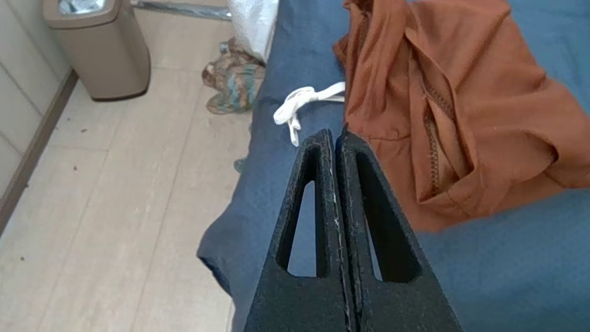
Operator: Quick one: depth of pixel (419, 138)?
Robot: 0.389m.
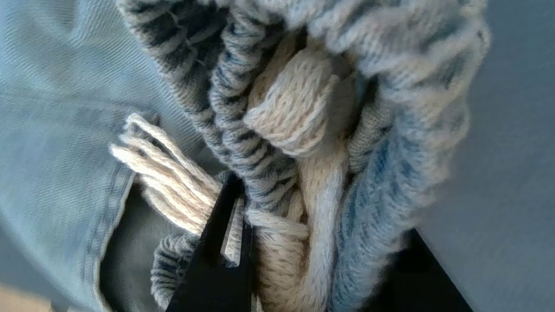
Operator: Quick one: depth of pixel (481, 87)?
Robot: 0.162m.
